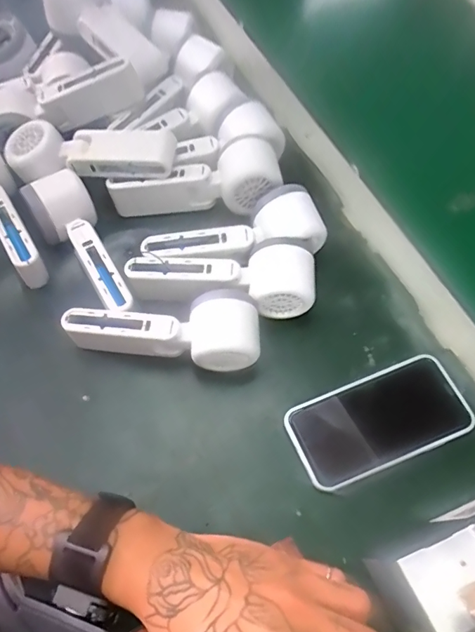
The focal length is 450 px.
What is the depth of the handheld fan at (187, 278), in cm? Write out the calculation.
Endpoints: (126, 277), (315, 277)
Actual size ≈ 17.1 cm
Apparent size = 315 - 126 = 189 px
Depth = focal length × actual size / apparent size = 450 × 17.1 / 189 = 40.7 cm
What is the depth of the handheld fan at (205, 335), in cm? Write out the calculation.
Endpoints: (64, 330), (260, 330)
Actual size ≈ 16.8 cm
Apparent size = 260 - 64 = 196 px
Depth = focal length × actual size / apparent size = 450 × 16.8 / 196 = 38.6 cm
